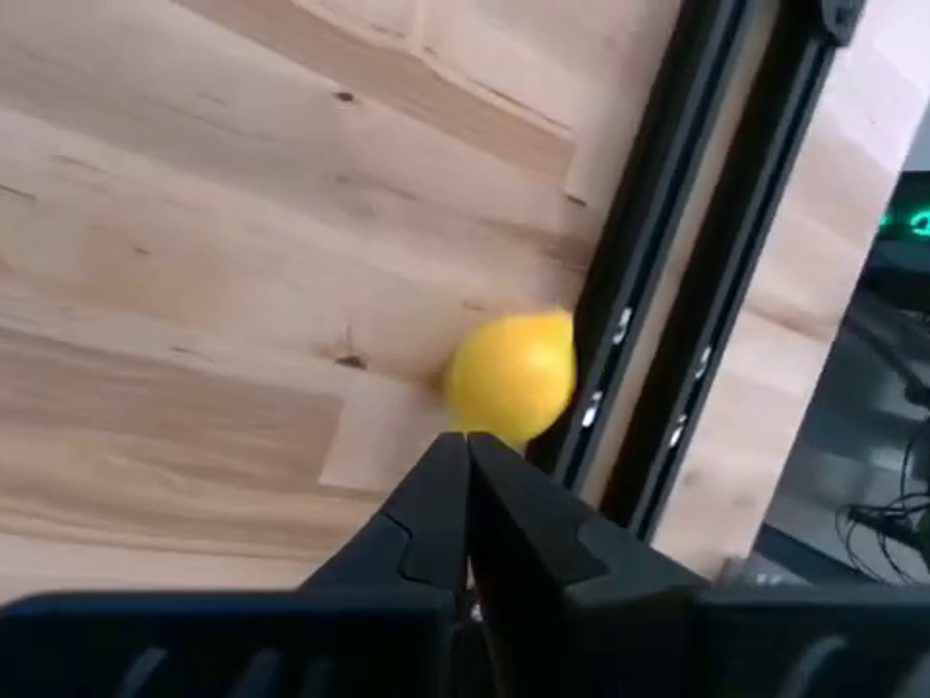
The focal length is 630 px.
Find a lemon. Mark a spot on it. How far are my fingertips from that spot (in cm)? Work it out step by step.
Where the fingertips would meet: pixel (474, 459), depth: about 10.9 cm
Lemon: pixel (514, 375), depth: about 23.3 cm
Ahead = object depth - fingertip depth = 23.3 - 10.9 = 12.4 cm
Right of the fingertips: about 2.7 cm
Down from the fingertips: about -1.0 cm
Total distance = sqrt(ahead^2 + right^2 + down^2) = sqrt(12.4^2 + 2.7^2 + (-1.0)^2) = 12.7 cm
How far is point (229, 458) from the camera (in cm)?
21.7
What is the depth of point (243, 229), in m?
0.202
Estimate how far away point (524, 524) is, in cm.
7.2
